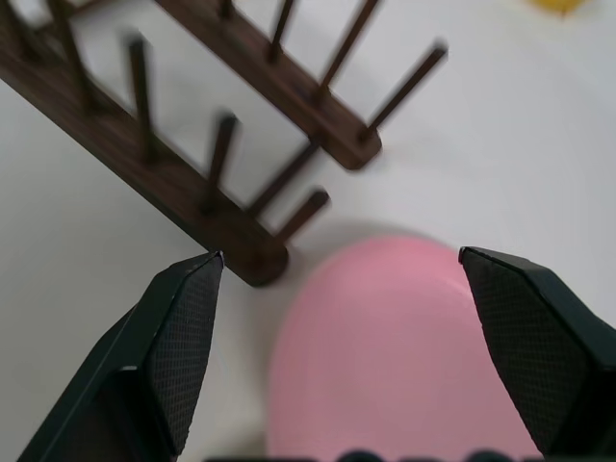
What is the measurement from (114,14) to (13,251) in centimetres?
15.4

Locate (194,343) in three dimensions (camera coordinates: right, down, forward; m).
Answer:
(-0.023, 0.024, 0.082)

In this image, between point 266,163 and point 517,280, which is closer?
point 517,280

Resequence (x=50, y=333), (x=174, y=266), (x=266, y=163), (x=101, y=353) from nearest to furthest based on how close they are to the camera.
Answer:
(x=101, y=353)
(x=174, y=266)
(x=50, y=333)
(x=266, y=163)

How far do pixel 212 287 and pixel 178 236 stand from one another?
0.121 meters

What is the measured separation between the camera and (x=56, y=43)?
0.670 ft

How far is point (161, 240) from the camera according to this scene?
7.99 inches

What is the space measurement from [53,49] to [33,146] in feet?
0.174

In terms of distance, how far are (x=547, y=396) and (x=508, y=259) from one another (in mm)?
31

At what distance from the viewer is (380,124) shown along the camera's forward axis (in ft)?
0.782

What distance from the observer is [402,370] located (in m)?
0.215

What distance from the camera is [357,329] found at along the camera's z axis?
21.3 centimetres

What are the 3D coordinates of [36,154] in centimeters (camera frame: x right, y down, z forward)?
(-13.9, -4.0, 19.5)

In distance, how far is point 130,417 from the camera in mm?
62

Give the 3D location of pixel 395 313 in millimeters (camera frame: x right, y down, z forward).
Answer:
(54, 48, 223)

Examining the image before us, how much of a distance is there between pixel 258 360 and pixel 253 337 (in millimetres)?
12

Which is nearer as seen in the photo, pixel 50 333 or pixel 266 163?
pixel 50 333

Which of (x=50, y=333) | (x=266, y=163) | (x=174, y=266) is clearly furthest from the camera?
(x=266, y=163)

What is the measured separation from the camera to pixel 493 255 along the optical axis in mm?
94

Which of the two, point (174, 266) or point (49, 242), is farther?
point (49, 242)

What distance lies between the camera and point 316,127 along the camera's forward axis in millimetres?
246

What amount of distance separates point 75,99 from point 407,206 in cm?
20.6

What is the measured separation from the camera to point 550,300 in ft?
0.233
